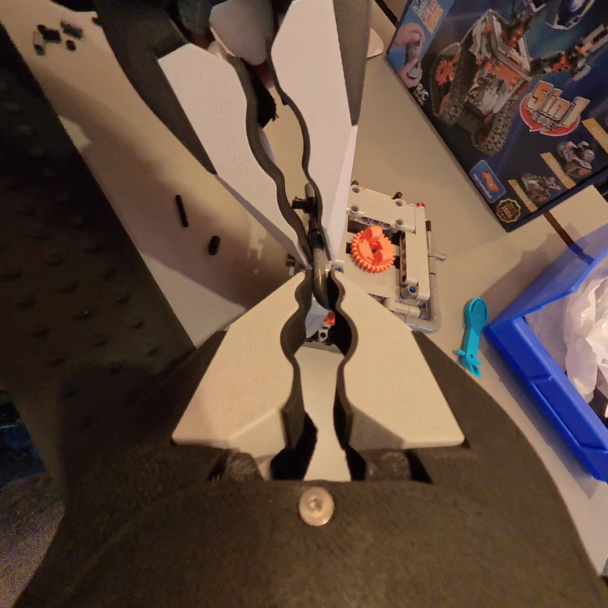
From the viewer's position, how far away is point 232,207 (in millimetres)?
283

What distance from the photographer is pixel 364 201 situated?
0.19 m

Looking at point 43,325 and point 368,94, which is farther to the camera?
point 368,94

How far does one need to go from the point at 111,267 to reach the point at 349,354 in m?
0.21

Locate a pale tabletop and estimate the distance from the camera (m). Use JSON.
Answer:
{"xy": [405, 148], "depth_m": 0.378}

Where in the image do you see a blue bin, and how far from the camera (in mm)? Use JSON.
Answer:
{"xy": [562, 399], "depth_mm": 258}

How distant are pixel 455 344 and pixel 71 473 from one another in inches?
12.63

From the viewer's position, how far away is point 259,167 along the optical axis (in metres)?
0.12

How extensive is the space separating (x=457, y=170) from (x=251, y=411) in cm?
44.5

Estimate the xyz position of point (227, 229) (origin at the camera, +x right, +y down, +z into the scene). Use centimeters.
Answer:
(-6.8, -6.9, 27.5)

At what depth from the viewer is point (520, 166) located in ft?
1.09

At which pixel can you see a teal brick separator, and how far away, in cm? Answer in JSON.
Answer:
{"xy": [471, 335], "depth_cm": 29.6}

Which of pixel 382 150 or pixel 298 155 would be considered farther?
pixel 382 150

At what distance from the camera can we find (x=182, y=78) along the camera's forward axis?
0.359 ft

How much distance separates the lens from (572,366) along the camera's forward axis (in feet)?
0.92

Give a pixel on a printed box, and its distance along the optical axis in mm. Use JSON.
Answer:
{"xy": [539, 76], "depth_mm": 286}

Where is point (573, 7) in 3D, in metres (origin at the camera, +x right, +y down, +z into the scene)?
(0.242, -0.265, 0.247)

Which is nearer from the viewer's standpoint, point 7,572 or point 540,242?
point 540,242

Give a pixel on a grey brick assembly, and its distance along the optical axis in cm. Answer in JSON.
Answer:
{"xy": [394, 255], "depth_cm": 18.9}

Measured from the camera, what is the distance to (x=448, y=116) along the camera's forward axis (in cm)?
38.3

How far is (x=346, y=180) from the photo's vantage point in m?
0.13

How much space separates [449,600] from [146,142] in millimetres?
349
